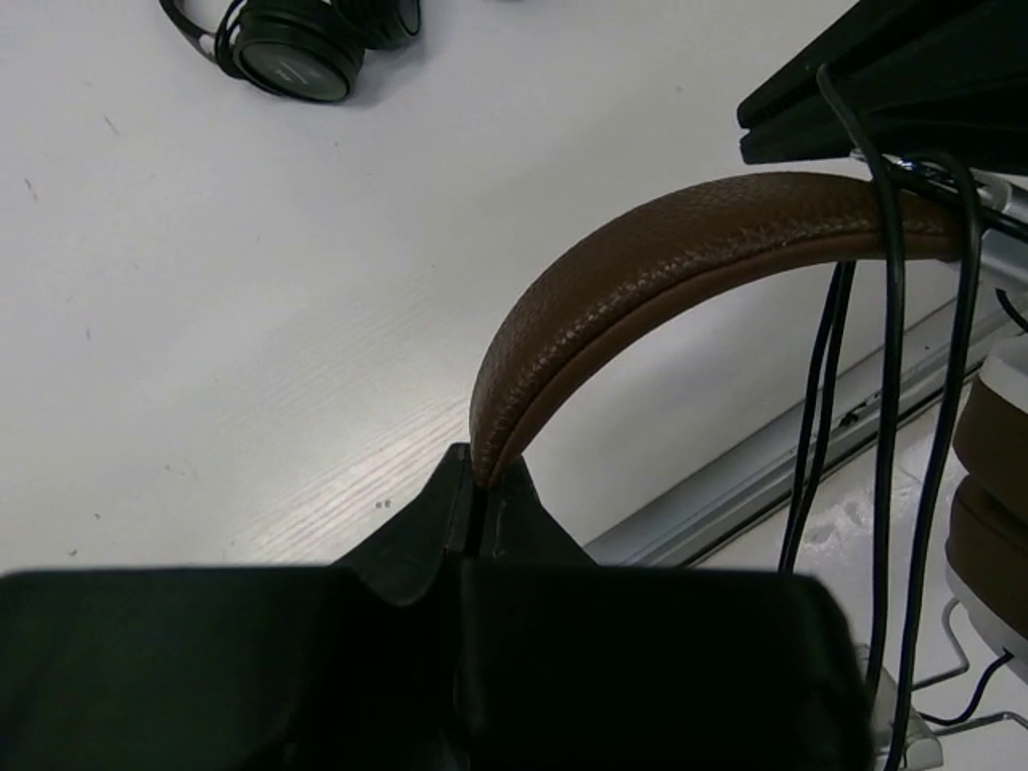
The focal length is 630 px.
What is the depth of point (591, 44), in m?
0.39
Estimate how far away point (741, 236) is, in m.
0.10
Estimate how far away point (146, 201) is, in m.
0.39
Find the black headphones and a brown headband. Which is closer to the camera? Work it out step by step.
Black headphones: at (297, 48), depth ~ 33.2 cm
Brown headband: at (709, 240), depth ~ 10.4 cm
Comparison: 10.4 < 33.2
Answer: brown headband
